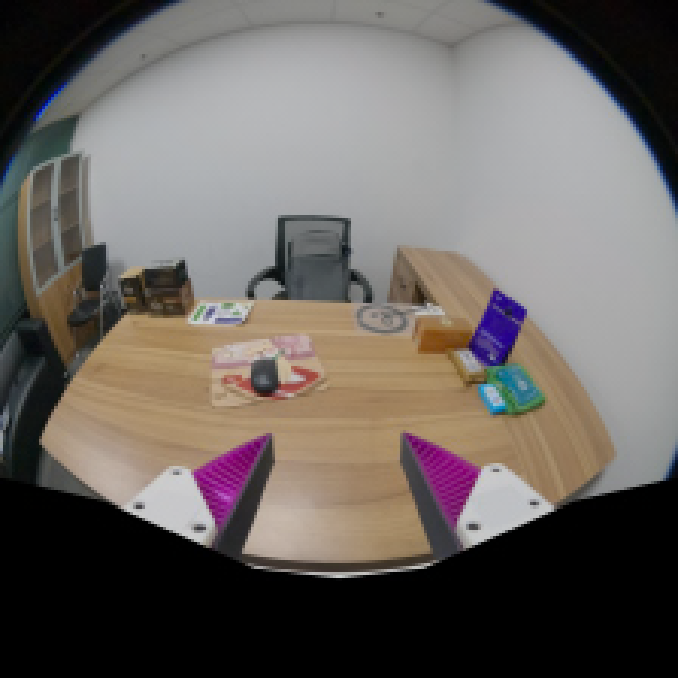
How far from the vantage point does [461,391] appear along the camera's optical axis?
0.572 metres

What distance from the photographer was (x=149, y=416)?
17.08 inches

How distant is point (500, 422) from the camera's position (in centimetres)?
49.5

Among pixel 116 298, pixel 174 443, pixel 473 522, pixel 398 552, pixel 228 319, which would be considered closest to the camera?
pixel 473 522

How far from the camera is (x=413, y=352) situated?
681 millimetres

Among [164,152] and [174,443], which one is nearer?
[174,443]

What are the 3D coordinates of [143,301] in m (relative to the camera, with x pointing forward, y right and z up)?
(0.716, -0.670, 0.125)

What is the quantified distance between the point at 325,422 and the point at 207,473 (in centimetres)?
40.3

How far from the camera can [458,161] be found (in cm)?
140.6

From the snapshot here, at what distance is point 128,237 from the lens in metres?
1.637

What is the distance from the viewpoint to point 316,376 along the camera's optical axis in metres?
0.586

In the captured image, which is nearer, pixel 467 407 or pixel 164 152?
pixel 467 407

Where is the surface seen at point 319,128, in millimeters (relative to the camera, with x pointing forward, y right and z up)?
(1346, -134, 1393)

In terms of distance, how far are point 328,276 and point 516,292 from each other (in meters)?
0.961

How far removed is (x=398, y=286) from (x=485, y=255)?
22.10 inches

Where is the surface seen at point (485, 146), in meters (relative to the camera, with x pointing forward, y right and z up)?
(1.055, 0.865, 1.129)

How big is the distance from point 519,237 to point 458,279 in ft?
1.314

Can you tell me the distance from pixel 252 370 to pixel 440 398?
0.419 m

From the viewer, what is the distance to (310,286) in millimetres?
1341

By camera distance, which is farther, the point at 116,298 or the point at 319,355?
the point at 116,298

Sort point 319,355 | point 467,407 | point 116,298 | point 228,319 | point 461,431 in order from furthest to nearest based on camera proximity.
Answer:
point 116,298
point 228,319
point 319,355
point 467,407
point 461,431

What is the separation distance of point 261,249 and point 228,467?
1952 millimetres

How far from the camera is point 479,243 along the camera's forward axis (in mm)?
1347
